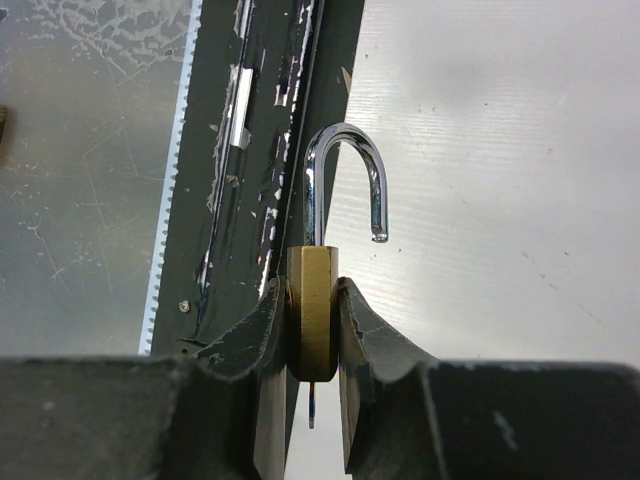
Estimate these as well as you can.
What's the z-distance of point (x=414, y=318) from the camera (inches)?
11.6 inches
What's the z-distance of point (x=595, y=188) from the camera (inches)?
9.9 inches
What's the z-distance of point (x=195, y=158) from the camera (inches)?
14.4 inches
